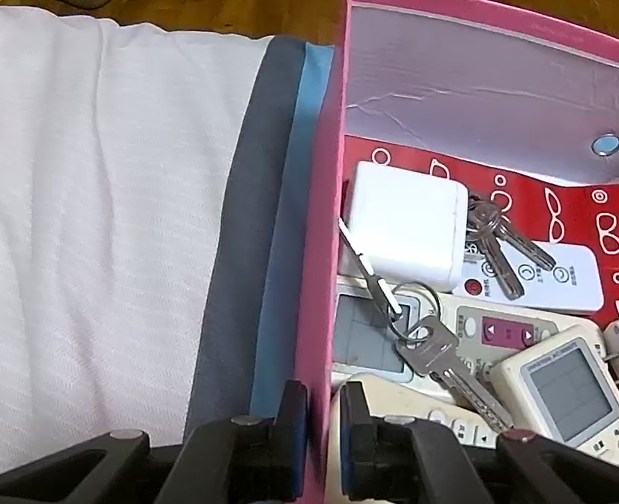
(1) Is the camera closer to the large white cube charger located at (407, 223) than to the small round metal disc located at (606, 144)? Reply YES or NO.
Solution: YES
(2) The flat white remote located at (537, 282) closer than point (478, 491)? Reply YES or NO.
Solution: NO
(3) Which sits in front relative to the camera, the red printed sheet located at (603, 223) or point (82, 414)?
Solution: point (82, 414)
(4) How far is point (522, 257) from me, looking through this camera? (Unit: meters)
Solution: around 0.272 m
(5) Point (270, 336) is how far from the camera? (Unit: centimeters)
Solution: around 25.7 cm
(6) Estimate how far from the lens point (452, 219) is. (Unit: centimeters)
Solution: around 25.1 cm
